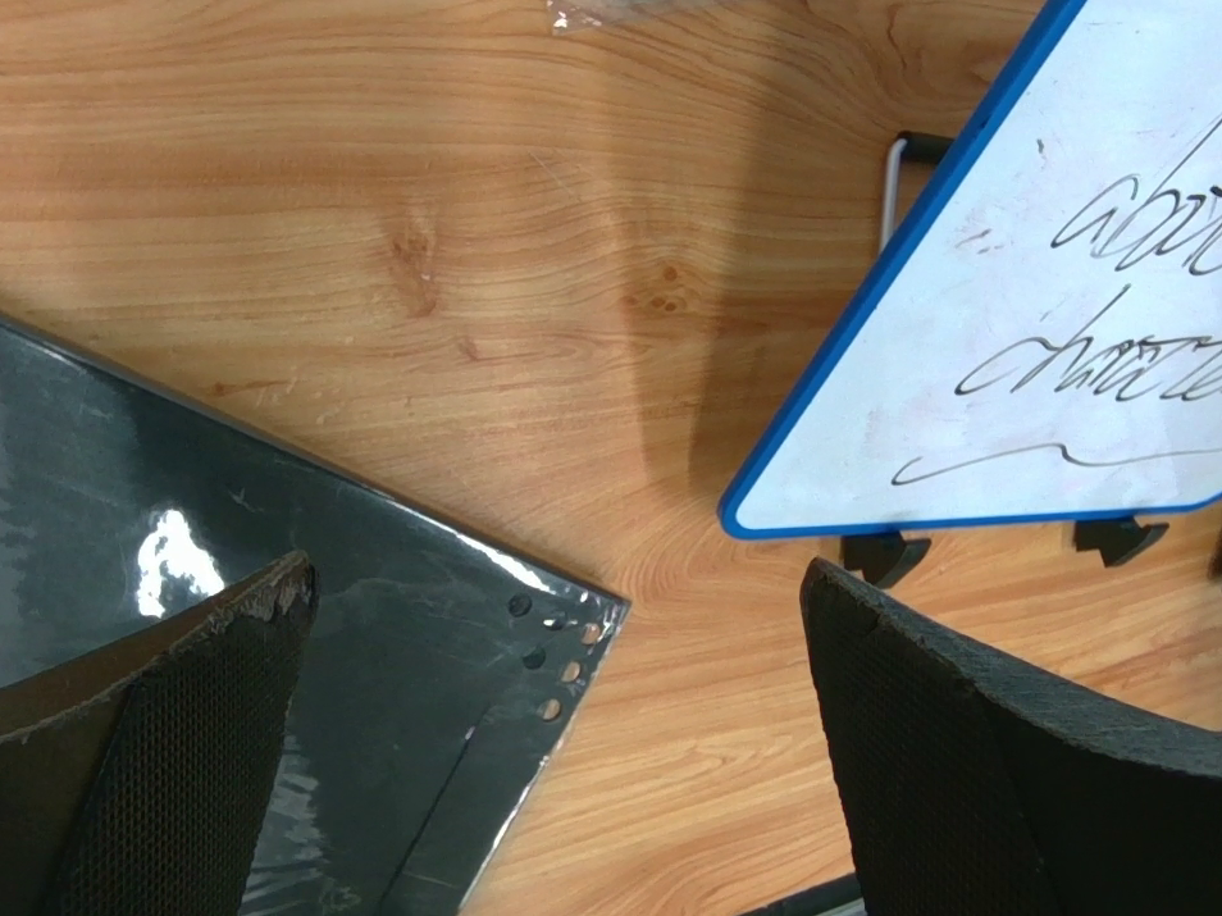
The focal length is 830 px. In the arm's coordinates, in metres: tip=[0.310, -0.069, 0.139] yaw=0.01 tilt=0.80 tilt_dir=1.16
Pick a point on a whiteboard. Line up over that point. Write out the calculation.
Whiteboard: at (1097, 341)
Spot straight below the gripper: (401, 465)
Offset right in the image ≈ 0.209 m
Offset up in the image ≈ 0.042 m
Image right, in the arm's axes = (cos(yaw), sin(yaw)) = (cos(0.01), sin(0.01)) = (1.000, 0.010)
Image up, in the arm's axes = (-sin(yaw), cos(yaw)) = (-0.010, 1.000)
Move = offset right × image right + offset up × image up = 0.209 × (1.000, 0.010) + 0.042 × (-0.010, 1.000) = (0.209, 0.044) m
Goal = tip + move = (0.310, -0.069) + (0.209, 0.044) = (0.519, -0.025) m
Length of the move = √(0.209² + 0.044²) = 0.214 m
Lined up before the move (within 0.02 m)? 0.214 ≥ 0.02, so no
